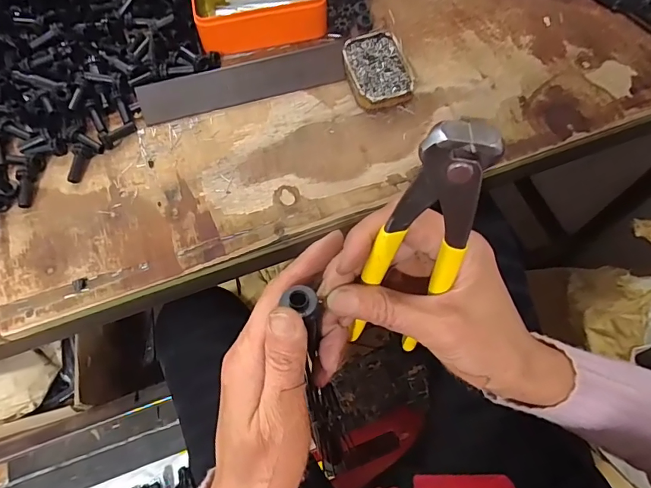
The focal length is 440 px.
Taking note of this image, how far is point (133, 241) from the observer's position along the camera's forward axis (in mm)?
403

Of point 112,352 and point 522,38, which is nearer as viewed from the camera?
point 522,38

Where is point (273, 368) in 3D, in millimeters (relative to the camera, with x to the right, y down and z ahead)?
(-26, 62, 216)

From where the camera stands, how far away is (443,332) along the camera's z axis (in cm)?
22.5

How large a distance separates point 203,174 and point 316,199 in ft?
0.38

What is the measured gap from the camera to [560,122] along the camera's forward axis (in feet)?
1.47

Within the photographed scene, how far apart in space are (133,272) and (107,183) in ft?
0.34

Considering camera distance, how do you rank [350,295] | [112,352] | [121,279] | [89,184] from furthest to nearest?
[112,352] → [89,184] → [121,279] → [350,295]

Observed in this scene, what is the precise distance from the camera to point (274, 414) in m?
0.21

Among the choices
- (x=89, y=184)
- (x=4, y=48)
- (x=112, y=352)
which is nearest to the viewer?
(x=89, y=184)

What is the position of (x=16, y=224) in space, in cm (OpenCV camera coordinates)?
(-29.6, -1.8, 40.9)

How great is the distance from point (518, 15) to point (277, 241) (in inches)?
14.81

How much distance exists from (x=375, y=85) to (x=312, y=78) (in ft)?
0.23

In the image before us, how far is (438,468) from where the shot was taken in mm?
469

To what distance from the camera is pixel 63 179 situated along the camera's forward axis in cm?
42.8

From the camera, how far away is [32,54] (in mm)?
465

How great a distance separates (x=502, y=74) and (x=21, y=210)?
1.657 ft

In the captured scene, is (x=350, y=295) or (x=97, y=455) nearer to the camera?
(x=350, y=295)

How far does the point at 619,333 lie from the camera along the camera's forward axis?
475 millimetres

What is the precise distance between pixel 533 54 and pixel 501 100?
0.07 meters

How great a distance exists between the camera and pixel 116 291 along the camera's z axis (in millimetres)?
382

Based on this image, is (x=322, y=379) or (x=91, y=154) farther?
(x=91, y=154)

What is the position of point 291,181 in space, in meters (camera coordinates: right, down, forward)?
(-0.034, -0.061, 0.431)
